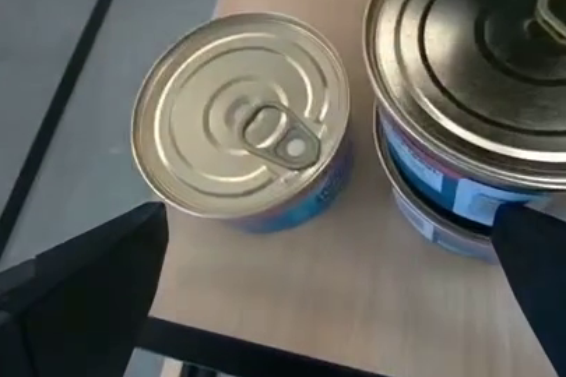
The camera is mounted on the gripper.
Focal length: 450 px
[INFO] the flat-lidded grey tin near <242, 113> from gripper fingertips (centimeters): 6.6
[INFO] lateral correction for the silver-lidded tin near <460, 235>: right
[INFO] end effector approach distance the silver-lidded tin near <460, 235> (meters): 0.027
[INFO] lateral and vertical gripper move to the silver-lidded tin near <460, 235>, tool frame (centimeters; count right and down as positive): [4.3, 2.1]
